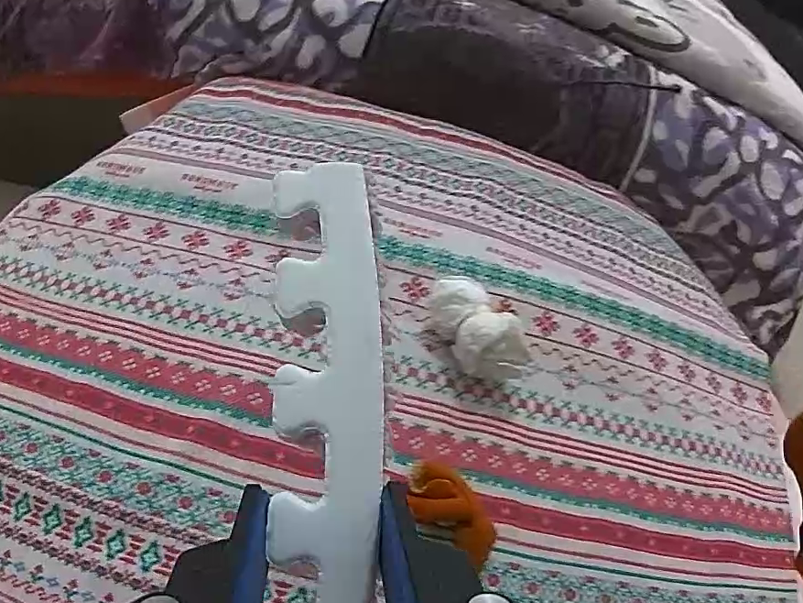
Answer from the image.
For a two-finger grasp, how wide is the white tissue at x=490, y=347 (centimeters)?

Around 3.3 centimeters across.

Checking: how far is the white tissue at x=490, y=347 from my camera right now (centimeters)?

I'd estimate 28.9 centimeters.

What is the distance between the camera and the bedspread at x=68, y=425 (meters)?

The camera is 0.273 meters from the bedspread at x=68, y=425.

